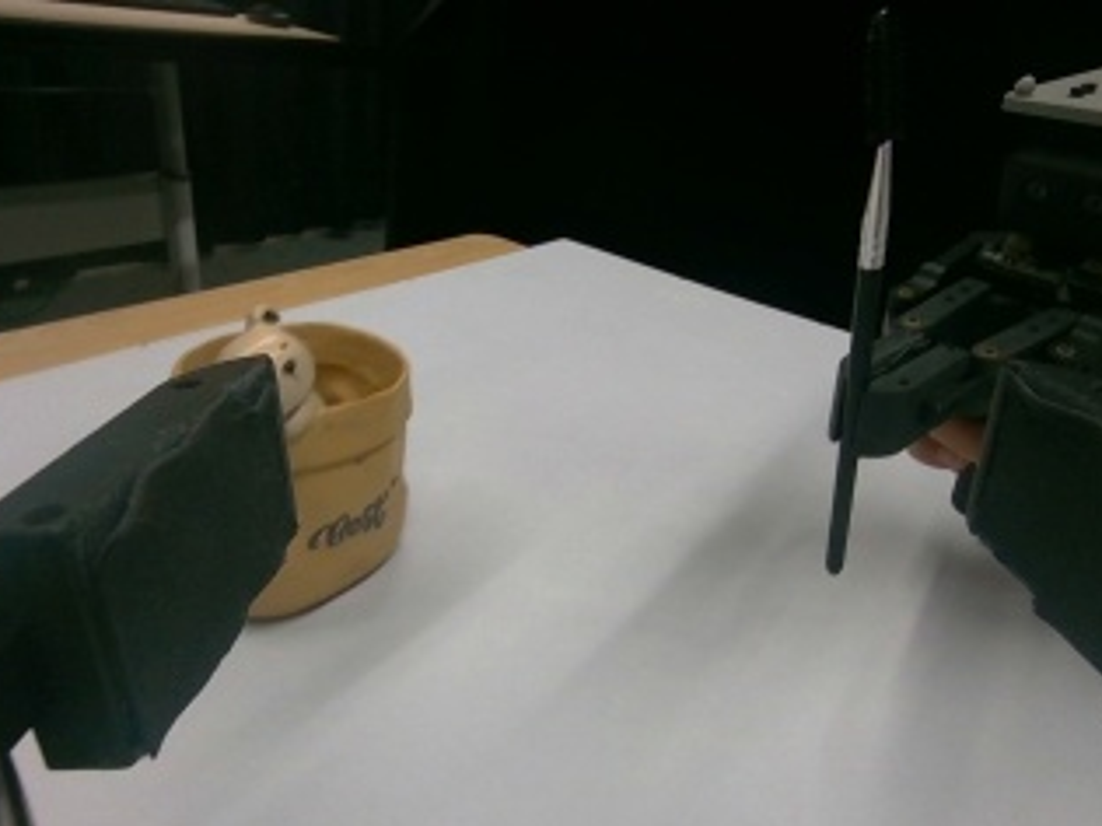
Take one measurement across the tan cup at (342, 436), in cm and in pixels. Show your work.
Actual size ≈ 9.8 cm
Opposite edges: (323, 598), (356, 331)
Size in the image = √((356 - 323)² + (598 - 331)²) = 269 px
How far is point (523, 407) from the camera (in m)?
0.418
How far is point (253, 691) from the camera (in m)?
0.232
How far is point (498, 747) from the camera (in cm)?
22.7
